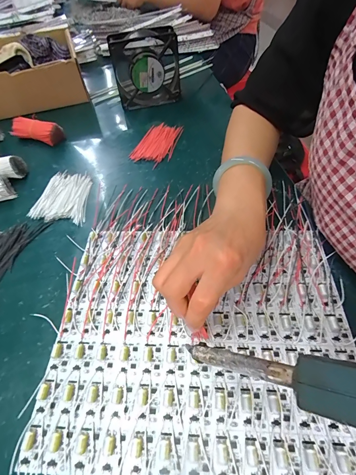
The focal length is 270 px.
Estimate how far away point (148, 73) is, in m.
0.483
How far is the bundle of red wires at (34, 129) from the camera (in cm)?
48.4
